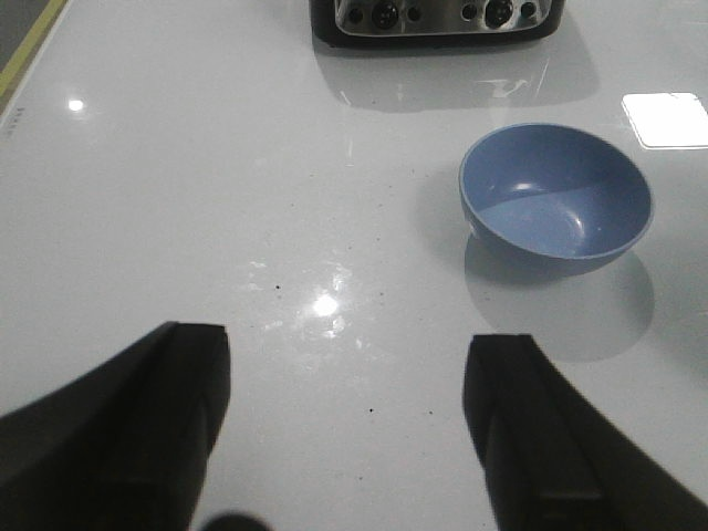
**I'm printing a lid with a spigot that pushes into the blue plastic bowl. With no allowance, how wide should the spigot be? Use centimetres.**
13cm.

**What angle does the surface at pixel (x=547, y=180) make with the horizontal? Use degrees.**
51°.

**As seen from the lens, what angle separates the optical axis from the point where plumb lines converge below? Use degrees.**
35°.

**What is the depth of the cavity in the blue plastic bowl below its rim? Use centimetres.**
5cm.

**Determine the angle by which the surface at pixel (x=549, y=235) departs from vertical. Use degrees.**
87°.

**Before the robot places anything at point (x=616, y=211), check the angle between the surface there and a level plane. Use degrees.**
64°.

